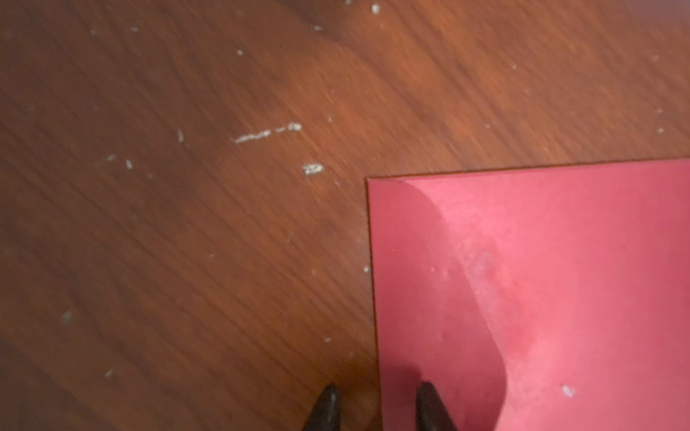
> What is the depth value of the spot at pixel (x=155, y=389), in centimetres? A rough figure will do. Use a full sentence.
From the viewpoint of this photo, the spot at pixel (x=155, y=389) is 9 centimeters away.
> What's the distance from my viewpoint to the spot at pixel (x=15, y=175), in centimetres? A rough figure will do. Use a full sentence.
The z-distance from the camera to the spot at pixel (x=15, y=175) is 9 centimeters.
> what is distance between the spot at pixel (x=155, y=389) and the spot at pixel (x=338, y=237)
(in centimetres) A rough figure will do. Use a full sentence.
The direct distance between the spot at pixel (x=155, y=389) and the spot at pixel (x=338, y=237) works out to 6 centimeters.
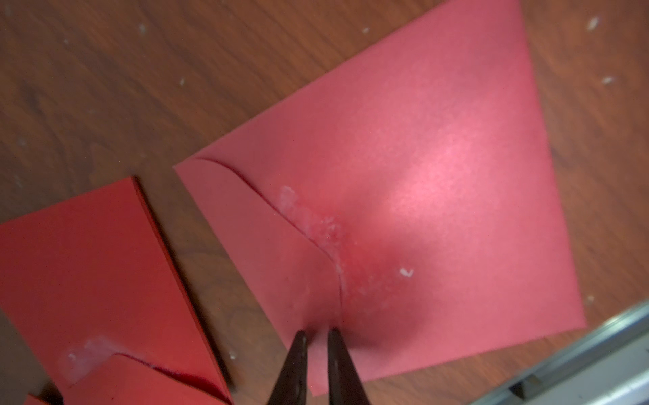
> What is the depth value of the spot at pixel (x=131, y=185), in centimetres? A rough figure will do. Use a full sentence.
From the viewpoint of this photo, the spot at pixel (x=131, y=185) is 9 centimeters away.
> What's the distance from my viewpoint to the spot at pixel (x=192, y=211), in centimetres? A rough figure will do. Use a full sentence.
The z-distance from the camera to the spot at pixel (x=192, y=211) is 9 centimeters.
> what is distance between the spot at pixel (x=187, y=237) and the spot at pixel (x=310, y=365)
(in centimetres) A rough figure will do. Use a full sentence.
The direct distance between the spot at pixel (x=187, y=237) and the spot at pixel (x=310, y=365) works out to 7 centimeters.
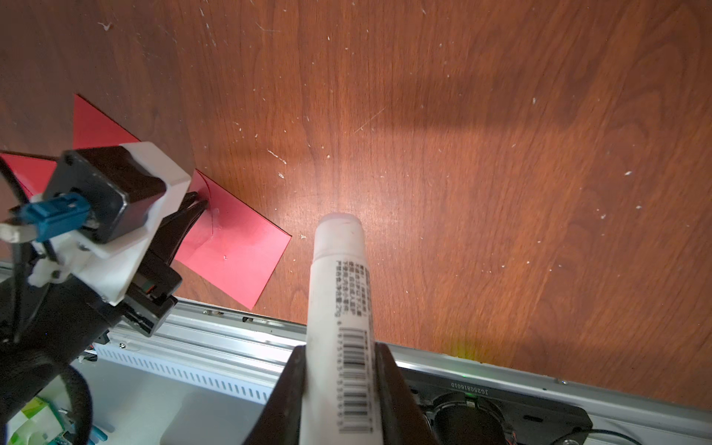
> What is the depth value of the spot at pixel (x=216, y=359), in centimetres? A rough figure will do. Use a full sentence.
From the viewpoint of this photo, the spot at pixel (x=216, y=359) is 33 centimeters away.
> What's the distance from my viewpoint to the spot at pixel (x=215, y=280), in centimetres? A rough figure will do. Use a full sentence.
The z-distance from the camera to the spot at pixel (x=215, y=280) is 28 centimeters.
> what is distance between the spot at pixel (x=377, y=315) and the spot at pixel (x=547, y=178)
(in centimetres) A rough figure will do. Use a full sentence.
The direct distance between the spot at pixel (x=377, y=315) and the spot at pixel (x=547, y=178) works out to 17 centimeters.
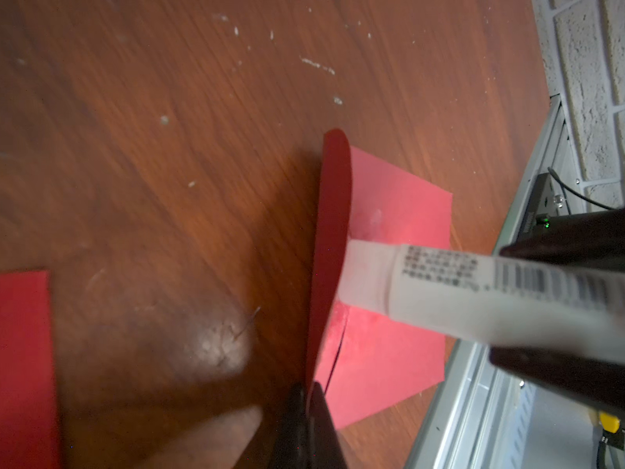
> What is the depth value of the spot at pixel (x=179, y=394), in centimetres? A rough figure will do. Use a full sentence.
From the viewpoint of this photo, the spot at pixel (x=179, y=394) is 7 centimeters away.
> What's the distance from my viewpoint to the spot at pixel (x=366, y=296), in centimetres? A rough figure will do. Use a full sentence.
The z-distance from the camera to the spot at pixel (x=366, y=296) is 9 centimeters.
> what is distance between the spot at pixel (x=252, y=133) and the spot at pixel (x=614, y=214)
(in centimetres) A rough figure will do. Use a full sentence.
The direct distance between the spot at pixel (x=252, y=133) and the spot at pixel (x=614, y=214) works out to 10 centimeters.
